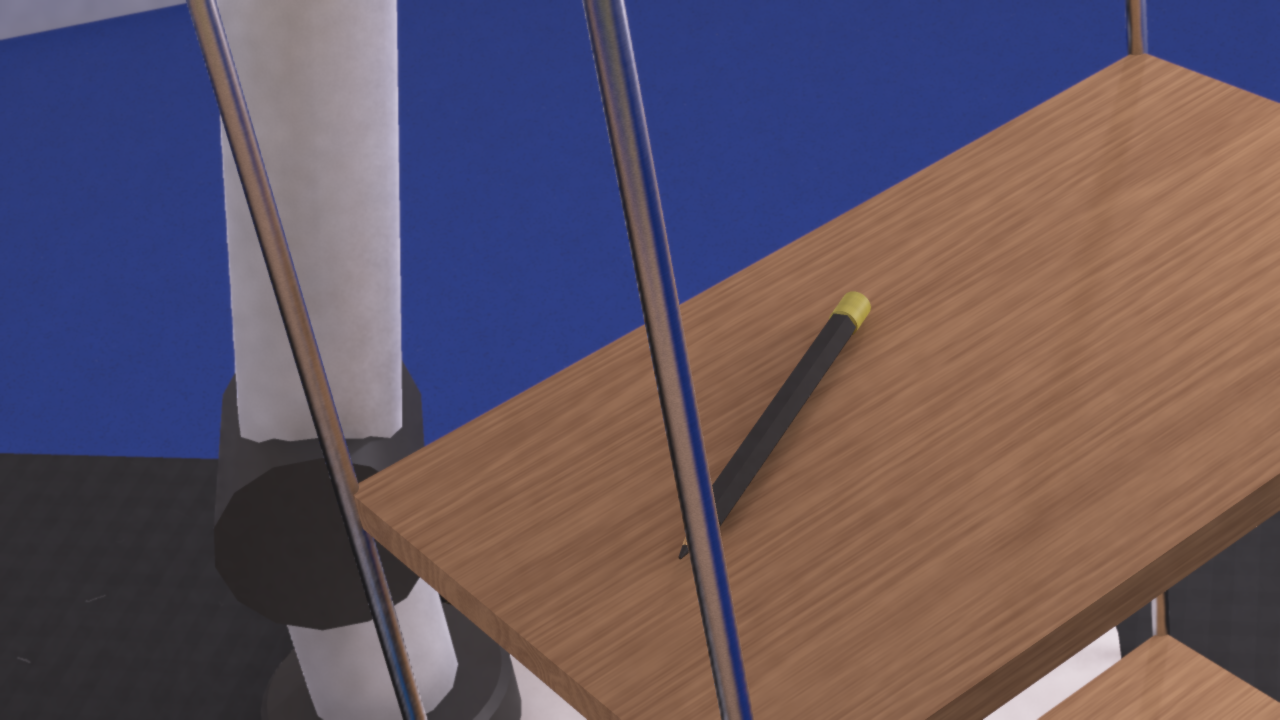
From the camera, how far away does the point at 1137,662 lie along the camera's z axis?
1064mm

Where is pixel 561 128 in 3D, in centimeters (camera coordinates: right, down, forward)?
(-11.2, -33.0, 322.5)

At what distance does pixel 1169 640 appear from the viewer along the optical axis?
1.07m

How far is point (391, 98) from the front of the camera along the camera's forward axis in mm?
922

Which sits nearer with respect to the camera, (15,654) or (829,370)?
(829,370)

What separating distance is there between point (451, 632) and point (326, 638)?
0.317ft

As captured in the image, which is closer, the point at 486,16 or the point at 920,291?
the point at 920,291

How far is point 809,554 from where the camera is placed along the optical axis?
0.68 meters

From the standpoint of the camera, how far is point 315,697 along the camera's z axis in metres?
1.08

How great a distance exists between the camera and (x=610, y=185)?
10.070 ft

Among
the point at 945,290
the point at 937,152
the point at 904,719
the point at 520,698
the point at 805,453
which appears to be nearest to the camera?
the point at 904,719

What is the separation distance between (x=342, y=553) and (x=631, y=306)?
71.95 inches

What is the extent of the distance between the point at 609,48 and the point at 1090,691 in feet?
2.19

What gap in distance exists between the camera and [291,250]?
0.93 m

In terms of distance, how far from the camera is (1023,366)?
2.438 feet

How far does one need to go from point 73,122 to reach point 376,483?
113.63 inches

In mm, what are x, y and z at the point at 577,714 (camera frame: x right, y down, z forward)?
(-31, 175, 1117)
